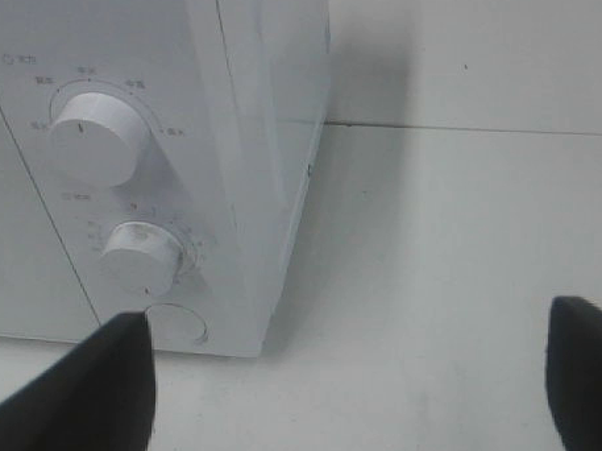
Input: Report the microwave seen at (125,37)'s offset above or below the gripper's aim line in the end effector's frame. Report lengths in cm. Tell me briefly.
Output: A correction of 3.3 centimeters up.
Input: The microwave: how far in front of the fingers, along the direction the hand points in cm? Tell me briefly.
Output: Roughly 15.0 centimeters.
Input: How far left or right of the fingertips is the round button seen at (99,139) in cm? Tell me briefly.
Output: Best guess: 9.2 centimeters left.
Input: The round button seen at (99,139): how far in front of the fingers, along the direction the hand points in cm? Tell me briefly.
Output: The round button seen at (99,139): 15.0 centimeters.
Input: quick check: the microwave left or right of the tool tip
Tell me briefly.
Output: Left, no doubt.
